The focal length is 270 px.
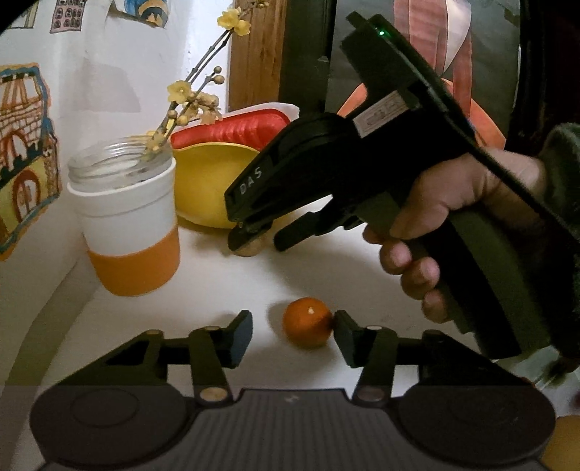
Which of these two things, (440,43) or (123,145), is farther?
(440,43)

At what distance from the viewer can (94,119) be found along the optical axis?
0.15 meters

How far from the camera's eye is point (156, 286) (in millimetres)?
188

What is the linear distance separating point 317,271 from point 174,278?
0.12 meters

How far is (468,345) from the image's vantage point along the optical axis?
168 mm

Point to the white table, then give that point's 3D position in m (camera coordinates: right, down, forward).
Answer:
(326, 275), at (0.030, 0.021, 0.230)

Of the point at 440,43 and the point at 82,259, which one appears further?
the point at 440,43

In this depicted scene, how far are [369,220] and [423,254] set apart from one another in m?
0.04

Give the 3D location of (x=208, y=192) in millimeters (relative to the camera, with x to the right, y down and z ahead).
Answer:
(-71, -50, 218)

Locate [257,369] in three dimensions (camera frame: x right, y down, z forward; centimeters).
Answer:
(-2.1, 7.0, 15.0)

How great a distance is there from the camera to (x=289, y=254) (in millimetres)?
252

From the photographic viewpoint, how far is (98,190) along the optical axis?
129 mm

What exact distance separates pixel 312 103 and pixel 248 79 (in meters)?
0.26

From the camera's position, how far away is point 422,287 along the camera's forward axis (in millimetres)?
118

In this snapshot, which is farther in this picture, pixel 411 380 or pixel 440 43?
pixel 440 43

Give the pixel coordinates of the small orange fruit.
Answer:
(307, 321)

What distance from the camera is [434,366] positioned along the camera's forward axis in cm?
6.7

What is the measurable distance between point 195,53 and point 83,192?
12.57 inches

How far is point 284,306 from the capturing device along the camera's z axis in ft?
0.64
